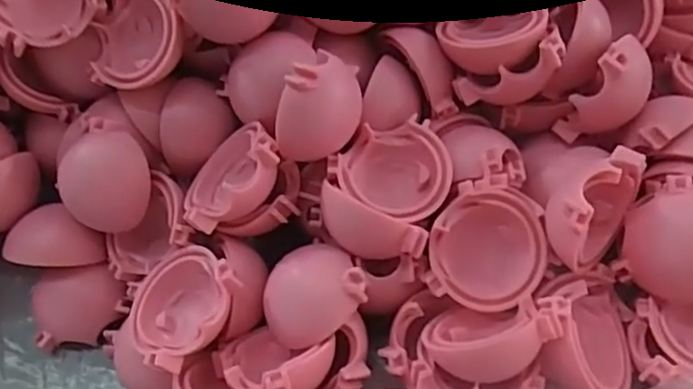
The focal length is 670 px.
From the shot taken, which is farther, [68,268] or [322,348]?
[68,268]

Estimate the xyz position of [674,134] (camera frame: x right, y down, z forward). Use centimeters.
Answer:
(8.7, -1.6, 17.7)

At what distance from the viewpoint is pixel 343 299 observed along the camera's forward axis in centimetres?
16.5

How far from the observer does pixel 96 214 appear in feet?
0.609

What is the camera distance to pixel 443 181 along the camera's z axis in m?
0.175

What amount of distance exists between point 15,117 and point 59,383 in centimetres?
8.3

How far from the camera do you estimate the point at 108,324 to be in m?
0.190

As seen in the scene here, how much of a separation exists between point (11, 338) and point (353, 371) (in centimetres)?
10.8

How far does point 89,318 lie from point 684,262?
0.159 metres

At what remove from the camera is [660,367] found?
160mm

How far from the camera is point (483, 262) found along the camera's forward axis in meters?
0.175

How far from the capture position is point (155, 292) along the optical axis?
0.587 ft

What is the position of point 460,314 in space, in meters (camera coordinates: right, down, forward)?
(0.029, 0.031, 0.171)

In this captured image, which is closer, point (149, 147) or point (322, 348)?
point (322, 348)

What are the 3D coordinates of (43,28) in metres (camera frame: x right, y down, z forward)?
(-0.084, -0.046, 0.183)

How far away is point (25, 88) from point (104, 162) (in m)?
0.039

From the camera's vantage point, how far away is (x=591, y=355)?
17.2 centimetres

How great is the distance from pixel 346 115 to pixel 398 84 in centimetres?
2.1

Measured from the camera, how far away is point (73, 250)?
0.190 meters

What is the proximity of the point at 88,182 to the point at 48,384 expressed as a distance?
0.196ft
